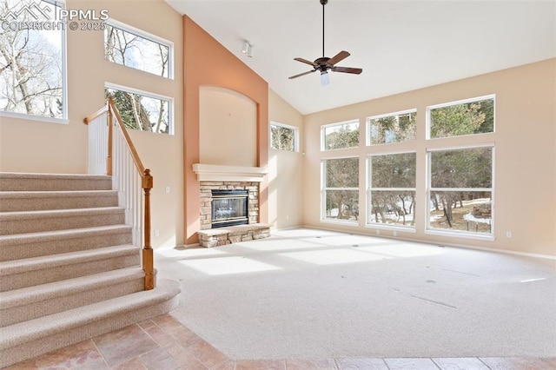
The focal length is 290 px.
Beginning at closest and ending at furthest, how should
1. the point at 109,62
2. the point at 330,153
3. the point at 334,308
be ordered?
the point at 334,308, the point at 109,62, the point at 330,153

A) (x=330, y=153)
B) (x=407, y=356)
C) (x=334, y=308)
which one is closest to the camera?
(x=407, y=356)

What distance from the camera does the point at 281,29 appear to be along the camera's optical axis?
5.68 meters

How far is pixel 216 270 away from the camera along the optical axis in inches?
173

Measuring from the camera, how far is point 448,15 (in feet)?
14.9

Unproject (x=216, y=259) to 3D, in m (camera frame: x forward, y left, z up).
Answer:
(5.07, 1.08, -1.31)

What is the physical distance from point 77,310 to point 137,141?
3.61 m

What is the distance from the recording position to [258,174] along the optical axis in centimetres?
734

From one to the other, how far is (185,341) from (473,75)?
677 centimetres

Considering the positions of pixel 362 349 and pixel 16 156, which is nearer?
pixel 362 349

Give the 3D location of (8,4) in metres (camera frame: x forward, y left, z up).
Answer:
(4.28, 4.03, 2.69)

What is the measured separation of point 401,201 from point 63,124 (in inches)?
276

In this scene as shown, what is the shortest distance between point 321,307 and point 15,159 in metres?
4.70

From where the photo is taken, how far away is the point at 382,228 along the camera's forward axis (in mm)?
7199

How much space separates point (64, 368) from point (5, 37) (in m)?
4.81

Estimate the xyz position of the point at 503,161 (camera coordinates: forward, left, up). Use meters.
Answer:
(5.49, -4.32, 0.44)

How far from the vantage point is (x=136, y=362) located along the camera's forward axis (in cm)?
210

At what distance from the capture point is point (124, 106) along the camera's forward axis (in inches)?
211

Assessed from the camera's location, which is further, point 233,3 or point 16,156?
point 233,3

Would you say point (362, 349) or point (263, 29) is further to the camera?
point (263, 29)

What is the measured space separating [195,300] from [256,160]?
4760 millimetres

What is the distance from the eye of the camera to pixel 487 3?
4230 mm

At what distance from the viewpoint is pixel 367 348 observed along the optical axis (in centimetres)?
232
